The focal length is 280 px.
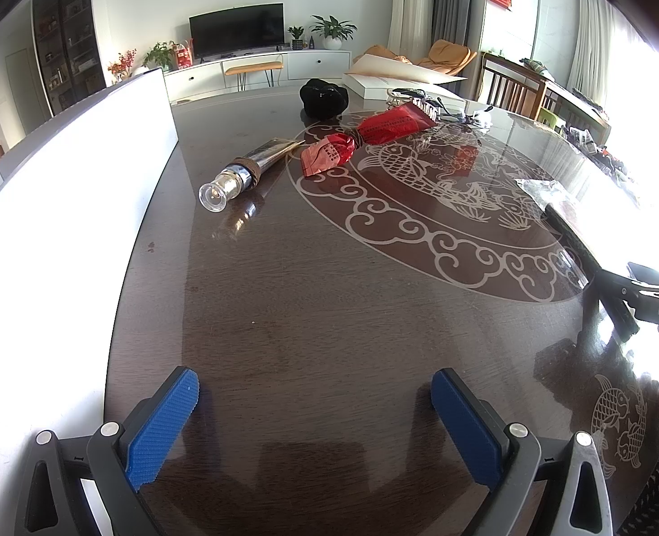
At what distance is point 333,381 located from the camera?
0.365ft

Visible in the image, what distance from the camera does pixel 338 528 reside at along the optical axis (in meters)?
0.070

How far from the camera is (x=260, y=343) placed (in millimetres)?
121

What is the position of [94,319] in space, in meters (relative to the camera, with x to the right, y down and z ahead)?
(-0.117, 0.023, 0.101)

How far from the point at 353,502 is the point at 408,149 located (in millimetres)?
288

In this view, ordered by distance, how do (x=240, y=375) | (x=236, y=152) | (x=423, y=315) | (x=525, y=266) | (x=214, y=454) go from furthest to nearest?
(x=236, y=152) > (x=525, y=266) > (x=423, y=315) > (x=240, y=375) > (x=214, y=454)

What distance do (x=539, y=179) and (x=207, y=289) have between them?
1.254 feet

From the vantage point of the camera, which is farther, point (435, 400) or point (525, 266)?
point (525, 266)

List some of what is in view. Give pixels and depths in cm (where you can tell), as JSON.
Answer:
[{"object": "red packet", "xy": [395, 125], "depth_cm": 20.4}, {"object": "silver tube", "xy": [248, 168], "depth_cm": 18.0}, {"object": "black hair tie", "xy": [323, 96]}, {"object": "dark glass-topped bench", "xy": [320, 294]}, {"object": "white box", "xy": [64, 195]}]

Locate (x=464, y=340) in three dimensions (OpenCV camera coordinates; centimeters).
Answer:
(6.9, 3.5, 12.6)

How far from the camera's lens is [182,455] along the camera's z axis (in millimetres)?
83

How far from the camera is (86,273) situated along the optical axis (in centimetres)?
9.9

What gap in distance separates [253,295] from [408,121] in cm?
18.5

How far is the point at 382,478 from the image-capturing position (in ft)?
0.277

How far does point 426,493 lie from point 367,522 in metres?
0.026

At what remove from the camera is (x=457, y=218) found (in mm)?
190

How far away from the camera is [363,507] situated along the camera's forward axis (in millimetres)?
76

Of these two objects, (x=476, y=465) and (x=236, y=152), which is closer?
(x=476, y=465)
